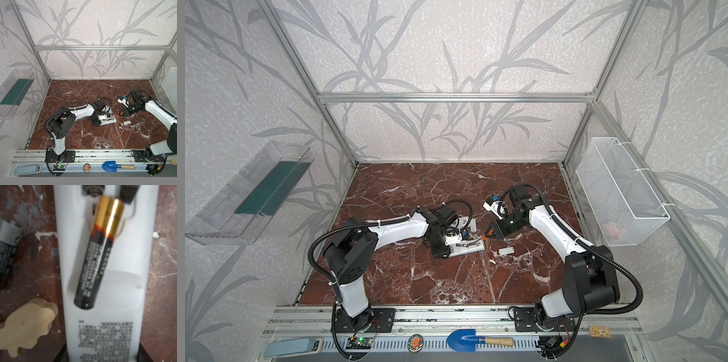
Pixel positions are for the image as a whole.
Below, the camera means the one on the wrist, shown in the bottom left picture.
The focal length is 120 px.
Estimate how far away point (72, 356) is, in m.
0.077
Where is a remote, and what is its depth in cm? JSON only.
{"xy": [105, 332], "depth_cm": 7.1}
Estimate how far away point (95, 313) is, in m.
0.067
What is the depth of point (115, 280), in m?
0.062
